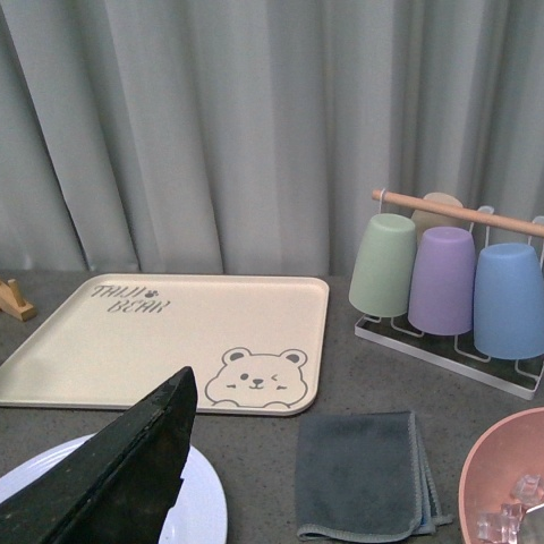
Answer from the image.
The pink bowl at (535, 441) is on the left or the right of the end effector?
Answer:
Right, I think.
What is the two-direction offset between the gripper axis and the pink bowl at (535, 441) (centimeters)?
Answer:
It's 15.1 cm to the right and 22.4 cm down.
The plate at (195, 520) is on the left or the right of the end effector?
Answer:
Left, I think.
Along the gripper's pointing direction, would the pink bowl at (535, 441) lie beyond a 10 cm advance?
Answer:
yes
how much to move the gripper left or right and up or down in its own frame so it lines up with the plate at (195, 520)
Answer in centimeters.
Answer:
The in-plane displacement from the gripper axis to the plate at (195, 520) amounts to 12.1 cm to the left and 28.0 cm down.
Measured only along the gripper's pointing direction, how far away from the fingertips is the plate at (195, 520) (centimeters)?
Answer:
Roughly 13.7 cm ahead of the tips.
